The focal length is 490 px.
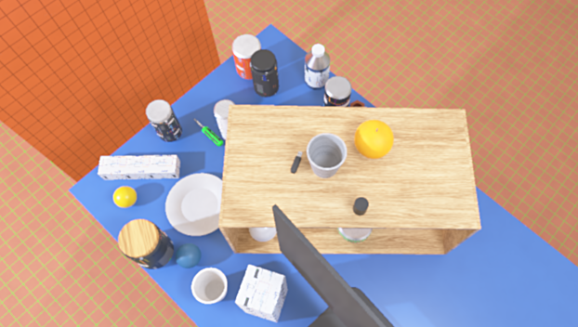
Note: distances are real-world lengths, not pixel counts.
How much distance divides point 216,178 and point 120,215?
0.242 meters

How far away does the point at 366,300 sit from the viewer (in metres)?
1.108

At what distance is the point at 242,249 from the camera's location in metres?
1.164

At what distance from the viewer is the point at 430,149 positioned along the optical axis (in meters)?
0.988

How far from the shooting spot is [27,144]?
226.9 cm

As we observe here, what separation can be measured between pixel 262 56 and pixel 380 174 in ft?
1.486

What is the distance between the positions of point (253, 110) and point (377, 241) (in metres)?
0.436

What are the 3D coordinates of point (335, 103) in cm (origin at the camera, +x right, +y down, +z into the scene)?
(11.8, -15.0, 120.6)

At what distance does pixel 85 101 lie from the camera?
5.276ft

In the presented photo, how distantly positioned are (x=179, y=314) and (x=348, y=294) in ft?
4.605

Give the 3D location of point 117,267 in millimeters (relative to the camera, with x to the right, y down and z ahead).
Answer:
(-693, 420, 2052)

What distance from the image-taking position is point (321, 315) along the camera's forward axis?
3.607 ft

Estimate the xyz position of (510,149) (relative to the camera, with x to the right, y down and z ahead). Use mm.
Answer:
(1039, -67, 2205)

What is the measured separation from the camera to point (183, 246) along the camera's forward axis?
1126 mm

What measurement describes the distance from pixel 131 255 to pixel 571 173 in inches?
77.85

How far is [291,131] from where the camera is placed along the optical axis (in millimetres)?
1010

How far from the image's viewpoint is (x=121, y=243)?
1042 millimetres
